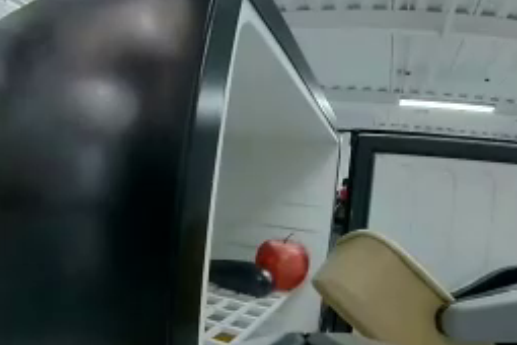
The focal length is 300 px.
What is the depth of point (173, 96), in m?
0.118
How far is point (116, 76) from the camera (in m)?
0.127
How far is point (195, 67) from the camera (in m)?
0.117
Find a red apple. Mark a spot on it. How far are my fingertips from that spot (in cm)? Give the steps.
Where the fingertips would meet: pixel (323, 327), depth: about 11.0 cm
Red apple: pixel (284, 260), depth: about 42.3 cm
Ahead = object depth - fingertip depth = 42.3 - 11.0 = 31.3 cm
Right of the fingertips: about -3.4 cm
Down from the fingertips: about 5.1 cm
Distance = sqrt(ahead^2 + right^2 + down^2) = sqrt(31.3^2 + (-3.4)^2 + 5.1^2) = 31.9 cm
